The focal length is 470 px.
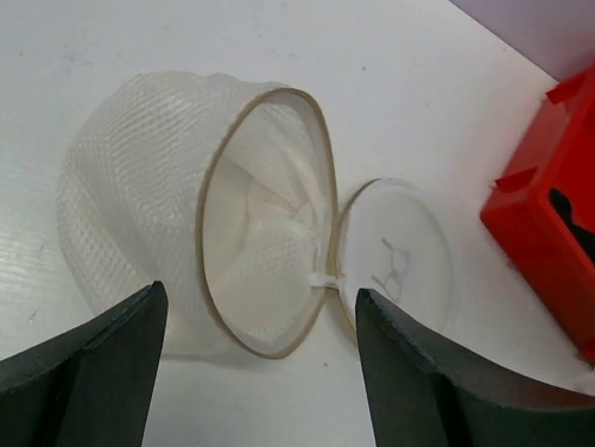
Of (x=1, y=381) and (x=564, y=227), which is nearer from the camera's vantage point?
(x=1, y=381)

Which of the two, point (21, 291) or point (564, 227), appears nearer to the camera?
point (21, 291)

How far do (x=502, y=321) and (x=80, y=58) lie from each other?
1.450 feet

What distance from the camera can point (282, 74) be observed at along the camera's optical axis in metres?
0.389

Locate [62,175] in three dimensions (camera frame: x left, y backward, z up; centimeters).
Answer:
(14.6, -28.3, 3.0)

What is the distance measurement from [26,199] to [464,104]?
43.1 centimetres

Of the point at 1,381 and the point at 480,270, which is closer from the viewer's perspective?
the point at 1,381

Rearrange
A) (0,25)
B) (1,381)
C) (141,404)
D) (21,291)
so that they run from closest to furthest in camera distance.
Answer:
(1,381) < (141,404) < (21,291) < (0,25)

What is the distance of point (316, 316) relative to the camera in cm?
33.5

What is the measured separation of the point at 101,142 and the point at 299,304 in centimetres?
16.6

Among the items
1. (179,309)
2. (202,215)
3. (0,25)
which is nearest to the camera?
(202,215)

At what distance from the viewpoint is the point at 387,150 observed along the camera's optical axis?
1.428ft

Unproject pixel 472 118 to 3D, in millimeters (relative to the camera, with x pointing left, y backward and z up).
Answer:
(-187, -511, 113)

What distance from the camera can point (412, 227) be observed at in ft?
1.409

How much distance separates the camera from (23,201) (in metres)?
0.270

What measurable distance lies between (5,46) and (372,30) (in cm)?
31.6

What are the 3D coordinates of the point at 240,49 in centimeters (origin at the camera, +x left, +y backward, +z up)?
(4.6, -37.3, 13.8)

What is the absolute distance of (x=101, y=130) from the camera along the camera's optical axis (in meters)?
0.261

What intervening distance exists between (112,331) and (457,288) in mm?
398

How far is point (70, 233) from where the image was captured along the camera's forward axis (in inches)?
10.98

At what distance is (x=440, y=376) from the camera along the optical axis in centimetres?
7.9

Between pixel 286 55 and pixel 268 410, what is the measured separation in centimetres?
28.4

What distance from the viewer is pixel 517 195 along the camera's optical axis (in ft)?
1.475
